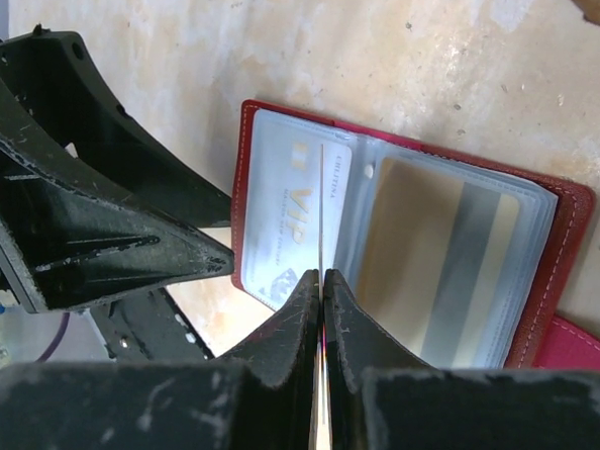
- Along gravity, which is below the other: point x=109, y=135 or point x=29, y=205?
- point x=109, y=135
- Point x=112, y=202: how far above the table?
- approximately 2.9 inches
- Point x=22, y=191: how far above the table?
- approximately 3.9 inches
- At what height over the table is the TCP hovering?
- approximately 1.5 inches
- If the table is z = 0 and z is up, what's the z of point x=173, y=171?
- approximately 1.4 inches
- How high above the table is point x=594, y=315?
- approximately 0.0 inches
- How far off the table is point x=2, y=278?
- approximately 4.2 inches
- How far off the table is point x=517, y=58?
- approximately 0.0 inches
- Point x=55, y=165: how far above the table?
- approximately 3.6 inches
